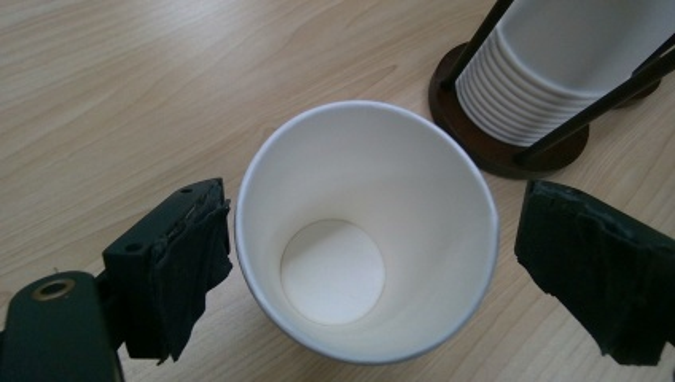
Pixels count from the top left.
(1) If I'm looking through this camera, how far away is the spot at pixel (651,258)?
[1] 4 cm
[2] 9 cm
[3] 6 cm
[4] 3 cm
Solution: 3
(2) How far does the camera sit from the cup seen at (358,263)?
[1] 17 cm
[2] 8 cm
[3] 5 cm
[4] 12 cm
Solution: 1
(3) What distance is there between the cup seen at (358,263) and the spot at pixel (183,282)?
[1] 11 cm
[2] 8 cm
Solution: 1
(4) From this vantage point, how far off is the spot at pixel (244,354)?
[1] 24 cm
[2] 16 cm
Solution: 2
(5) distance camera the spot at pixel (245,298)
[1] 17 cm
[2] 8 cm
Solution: 1
